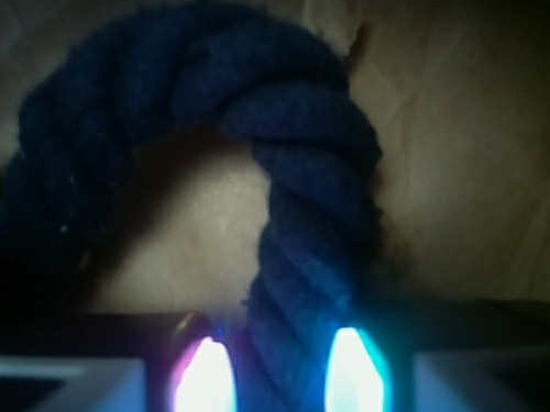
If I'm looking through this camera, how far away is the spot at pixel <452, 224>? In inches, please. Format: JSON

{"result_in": 2.6}

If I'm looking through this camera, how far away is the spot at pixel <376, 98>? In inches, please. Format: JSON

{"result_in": 2.7}

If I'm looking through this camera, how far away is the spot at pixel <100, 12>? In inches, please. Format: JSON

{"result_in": 2.8}

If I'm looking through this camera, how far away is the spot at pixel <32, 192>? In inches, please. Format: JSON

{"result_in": 2.4}

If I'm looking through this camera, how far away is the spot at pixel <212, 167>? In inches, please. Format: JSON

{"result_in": 2.9}

